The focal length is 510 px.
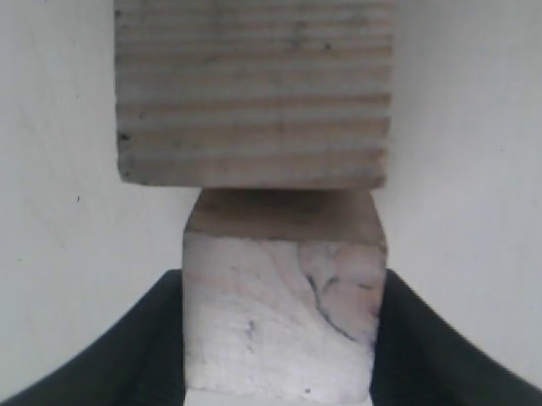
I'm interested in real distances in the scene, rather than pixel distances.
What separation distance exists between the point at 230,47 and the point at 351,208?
0.038 metres

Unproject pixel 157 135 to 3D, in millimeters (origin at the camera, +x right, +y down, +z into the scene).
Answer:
(-21, -13, 93)

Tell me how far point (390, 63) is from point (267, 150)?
2.7cm

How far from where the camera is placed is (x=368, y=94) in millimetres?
89

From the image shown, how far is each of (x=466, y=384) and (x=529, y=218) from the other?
90 mm

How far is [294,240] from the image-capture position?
8.4 centimetres

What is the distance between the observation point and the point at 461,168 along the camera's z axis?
0.466 feet

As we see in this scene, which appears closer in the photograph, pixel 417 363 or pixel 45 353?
pixel 417 363

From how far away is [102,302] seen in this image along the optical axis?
15.4 centimetres

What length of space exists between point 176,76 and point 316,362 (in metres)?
0.056

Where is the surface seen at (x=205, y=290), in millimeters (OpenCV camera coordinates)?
(-11, 15, 88)

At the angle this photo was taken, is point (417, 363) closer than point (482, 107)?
Yes

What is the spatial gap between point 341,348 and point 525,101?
0.090m

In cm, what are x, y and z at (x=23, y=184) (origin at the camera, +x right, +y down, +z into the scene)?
(-7.1, -0.5, 14.7)

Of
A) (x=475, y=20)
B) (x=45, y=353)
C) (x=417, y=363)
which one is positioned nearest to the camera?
(x=417, y=363)

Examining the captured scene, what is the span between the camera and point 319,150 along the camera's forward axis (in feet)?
0.301

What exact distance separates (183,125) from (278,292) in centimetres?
3.4

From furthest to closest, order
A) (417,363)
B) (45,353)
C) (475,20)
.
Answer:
(45,353)
(475,20)
(417,363)

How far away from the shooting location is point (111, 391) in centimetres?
7.1

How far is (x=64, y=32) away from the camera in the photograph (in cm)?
13.7

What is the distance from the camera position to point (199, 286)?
88 millimetres

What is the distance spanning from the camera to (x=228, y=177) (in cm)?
9.4

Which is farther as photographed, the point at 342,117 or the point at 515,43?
the point at 515,43
